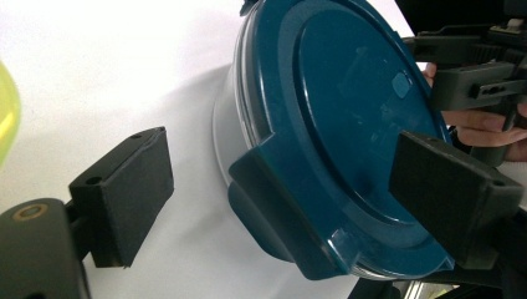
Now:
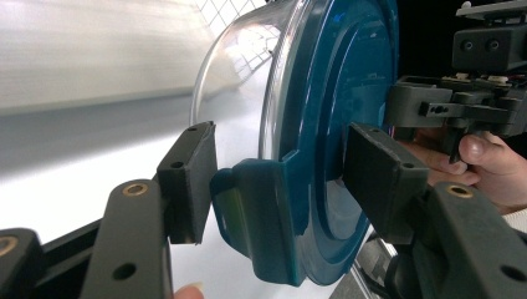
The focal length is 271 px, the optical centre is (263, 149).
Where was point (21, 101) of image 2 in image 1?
out of view
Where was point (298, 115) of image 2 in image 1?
moved
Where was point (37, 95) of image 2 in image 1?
out of view
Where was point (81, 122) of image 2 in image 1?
out of view
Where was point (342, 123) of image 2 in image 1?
moved
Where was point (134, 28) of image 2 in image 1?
out of view
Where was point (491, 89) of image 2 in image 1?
out of view
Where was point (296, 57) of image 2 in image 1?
moved
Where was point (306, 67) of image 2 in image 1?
moved
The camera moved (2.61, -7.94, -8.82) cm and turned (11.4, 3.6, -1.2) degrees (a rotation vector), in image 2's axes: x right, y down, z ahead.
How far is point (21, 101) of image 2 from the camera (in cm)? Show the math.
Same point in image 1: out of view, so can't triangulate
Depth by eye ≈ 19.7 cm
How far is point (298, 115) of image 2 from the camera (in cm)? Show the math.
Same point in image 1: it moved, so can't triangulate
Depth by eye ≈ 8.7 cm
